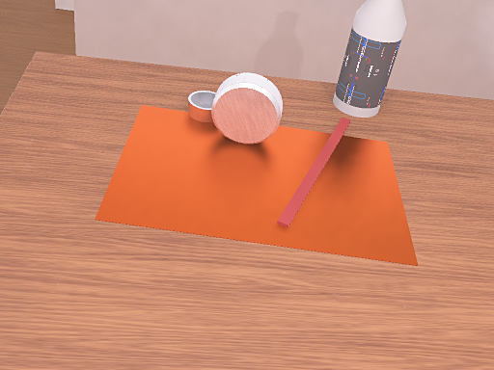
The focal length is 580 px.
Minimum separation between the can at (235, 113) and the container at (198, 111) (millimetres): 10
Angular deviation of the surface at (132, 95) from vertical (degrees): 90
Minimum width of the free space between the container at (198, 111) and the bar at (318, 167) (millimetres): 140
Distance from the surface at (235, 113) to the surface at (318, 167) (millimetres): 120
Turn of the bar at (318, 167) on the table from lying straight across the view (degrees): 67
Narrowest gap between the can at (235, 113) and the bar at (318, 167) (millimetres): 60
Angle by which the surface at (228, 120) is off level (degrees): 90
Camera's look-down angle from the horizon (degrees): 37
